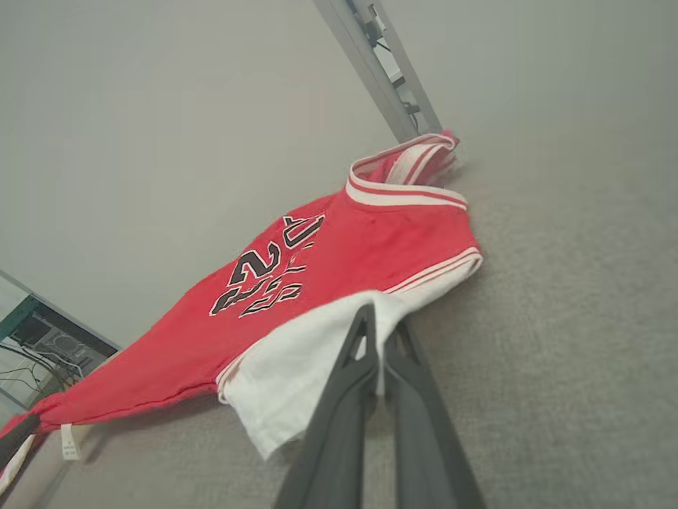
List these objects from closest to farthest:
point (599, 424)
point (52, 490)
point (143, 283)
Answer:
1. point (599, 424)
2. point (52, 490)
3. point (143, 283)

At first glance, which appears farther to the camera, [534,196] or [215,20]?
[215,20]

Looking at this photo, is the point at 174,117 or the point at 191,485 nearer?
the point at 191,485

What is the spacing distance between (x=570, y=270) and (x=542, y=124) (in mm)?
170

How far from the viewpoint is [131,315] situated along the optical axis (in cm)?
94.7

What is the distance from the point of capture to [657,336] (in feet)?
0.329

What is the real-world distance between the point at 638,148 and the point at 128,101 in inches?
27.88

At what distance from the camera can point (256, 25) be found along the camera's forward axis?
52.6 centimetres

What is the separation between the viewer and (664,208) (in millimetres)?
134

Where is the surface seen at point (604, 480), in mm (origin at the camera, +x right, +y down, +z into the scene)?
(73, 62, 82)

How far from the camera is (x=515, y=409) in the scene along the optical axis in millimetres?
111

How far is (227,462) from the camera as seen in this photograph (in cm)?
18.3

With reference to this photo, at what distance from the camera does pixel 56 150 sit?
703 millimetres

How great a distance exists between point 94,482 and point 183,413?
94mm

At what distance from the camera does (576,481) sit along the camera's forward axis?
0.086m

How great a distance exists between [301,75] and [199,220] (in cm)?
35.1

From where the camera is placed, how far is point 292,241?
0.312 m

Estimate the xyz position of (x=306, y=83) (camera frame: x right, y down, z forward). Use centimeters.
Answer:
(-4.8, -25.8, 55.4)

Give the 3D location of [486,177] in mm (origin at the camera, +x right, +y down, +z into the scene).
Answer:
(107, -56, 247)

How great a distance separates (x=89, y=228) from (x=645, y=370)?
948 millimetres

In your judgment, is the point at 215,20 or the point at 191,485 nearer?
the point at 191,485

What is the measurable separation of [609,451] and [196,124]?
68.1 centimetres

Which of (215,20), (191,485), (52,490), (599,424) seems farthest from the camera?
(215,20)
